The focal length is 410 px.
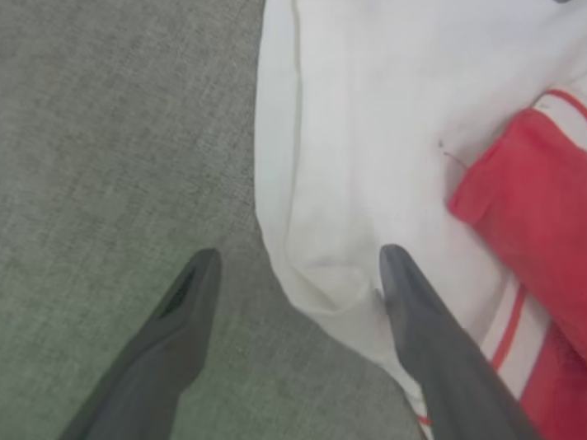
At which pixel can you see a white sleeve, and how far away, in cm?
[355, 110], 12.3 cm

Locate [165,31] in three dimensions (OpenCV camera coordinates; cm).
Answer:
(-3.7, -5.4, 11.9)

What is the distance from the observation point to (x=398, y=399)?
0.117m

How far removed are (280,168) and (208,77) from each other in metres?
0.033

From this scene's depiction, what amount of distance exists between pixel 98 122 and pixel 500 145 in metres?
0.116

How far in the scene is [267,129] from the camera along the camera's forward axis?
11.8 centimetres

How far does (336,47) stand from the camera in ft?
0.398

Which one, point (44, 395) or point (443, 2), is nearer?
point (44, 395)

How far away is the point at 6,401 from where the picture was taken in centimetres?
10.5

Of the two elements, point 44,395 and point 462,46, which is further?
point 462,46

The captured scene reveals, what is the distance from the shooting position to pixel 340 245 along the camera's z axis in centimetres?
11.8

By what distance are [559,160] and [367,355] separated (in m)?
0.081

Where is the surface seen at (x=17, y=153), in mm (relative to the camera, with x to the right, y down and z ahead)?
(-74, -18, 112)

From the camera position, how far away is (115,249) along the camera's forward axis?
11.1 centimetres

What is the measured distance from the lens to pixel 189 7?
0.121 meters

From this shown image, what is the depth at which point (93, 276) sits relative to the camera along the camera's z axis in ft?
0.361

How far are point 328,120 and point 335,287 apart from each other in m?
0.049
